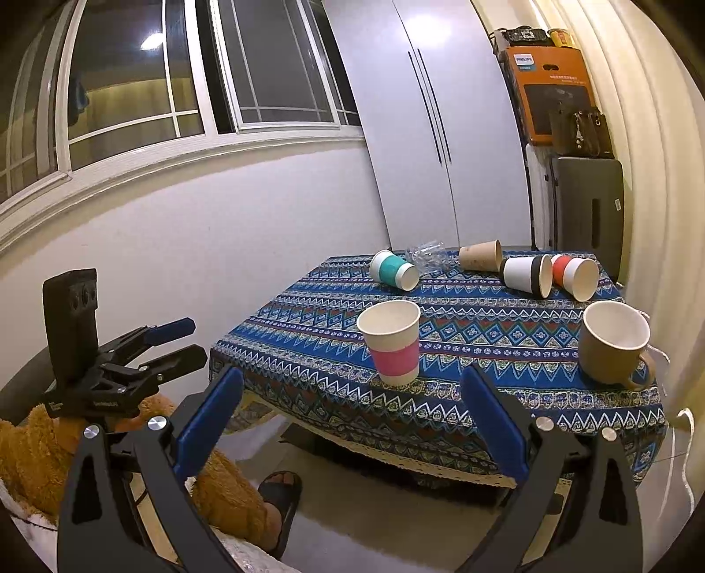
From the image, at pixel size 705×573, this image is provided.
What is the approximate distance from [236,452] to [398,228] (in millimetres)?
1671

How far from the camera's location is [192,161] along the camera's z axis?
73.4cm

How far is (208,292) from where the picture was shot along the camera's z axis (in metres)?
0.841

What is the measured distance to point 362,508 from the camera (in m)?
0.502

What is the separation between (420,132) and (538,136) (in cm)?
75.4

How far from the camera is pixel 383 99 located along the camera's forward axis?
142.3cm

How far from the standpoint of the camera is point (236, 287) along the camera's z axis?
941mm

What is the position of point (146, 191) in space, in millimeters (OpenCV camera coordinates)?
(-622, -312, 617)

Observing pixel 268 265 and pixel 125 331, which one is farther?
pixel 268 265

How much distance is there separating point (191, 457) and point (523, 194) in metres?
1.789

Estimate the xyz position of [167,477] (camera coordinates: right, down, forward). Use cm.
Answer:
(-4.8, 4.8, 4.6)

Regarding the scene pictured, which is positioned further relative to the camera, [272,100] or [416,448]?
[272,100]

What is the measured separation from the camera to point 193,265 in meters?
0.788

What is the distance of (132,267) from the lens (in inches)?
23.93

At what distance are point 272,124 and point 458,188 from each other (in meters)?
1.155

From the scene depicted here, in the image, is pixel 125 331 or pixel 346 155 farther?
pixel 346 155

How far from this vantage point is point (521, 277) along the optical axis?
40.0cm

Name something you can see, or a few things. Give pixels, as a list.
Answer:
- fuzzy tan sleeve (39, 445)
